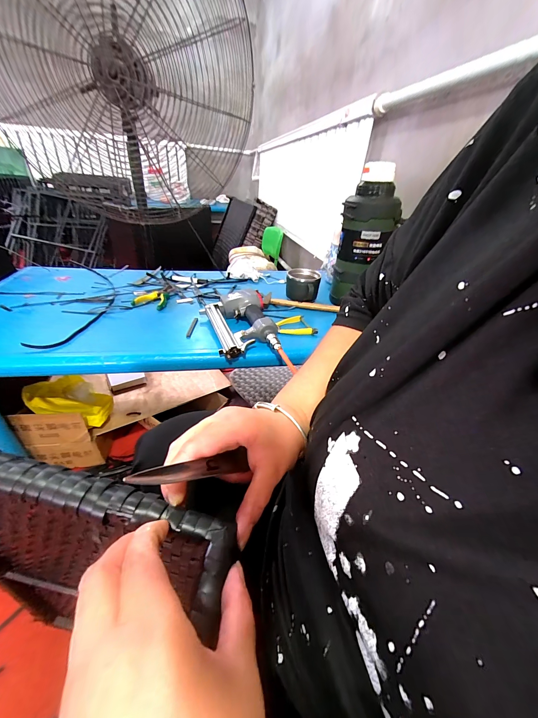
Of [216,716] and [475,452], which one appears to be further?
[475,452]

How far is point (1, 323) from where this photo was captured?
2.035 ft

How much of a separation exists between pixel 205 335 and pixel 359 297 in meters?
0.411

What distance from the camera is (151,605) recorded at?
0.110m

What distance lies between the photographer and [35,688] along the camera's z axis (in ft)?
1.592

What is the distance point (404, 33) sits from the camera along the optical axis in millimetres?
875

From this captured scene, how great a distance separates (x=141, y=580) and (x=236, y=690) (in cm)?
5.8

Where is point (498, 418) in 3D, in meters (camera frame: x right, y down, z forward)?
(0.111, 0.029, 0.130)

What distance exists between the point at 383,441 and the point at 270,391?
2.922 ft

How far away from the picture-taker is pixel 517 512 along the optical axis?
4.43 inches

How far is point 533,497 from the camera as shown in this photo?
0.112 metres

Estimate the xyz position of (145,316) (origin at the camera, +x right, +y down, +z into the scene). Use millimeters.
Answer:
(-332, -111, 712)

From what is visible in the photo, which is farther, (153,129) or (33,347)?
(153,129)

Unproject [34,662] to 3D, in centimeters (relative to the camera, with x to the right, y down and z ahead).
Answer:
(-47.4, 61.1, 51.4)

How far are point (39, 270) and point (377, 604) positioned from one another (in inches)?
48.67

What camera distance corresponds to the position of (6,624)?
1.816ft

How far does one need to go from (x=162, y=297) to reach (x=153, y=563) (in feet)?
2.471

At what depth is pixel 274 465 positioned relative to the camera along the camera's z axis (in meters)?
0.221

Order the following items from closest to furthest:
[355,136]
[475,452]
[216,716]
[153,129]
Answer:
1. [216,716]
2. [475,452]
3. [153,129]
4. [355,136]

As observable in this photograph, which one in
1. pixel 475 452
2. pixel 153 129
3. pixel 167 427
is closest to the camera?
pixel 475 452

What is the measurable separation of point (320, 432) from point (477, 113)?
2.950ft

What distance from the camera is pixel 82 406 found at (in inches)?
30.92

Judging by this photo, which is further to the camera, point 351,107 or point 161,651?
point 351,107
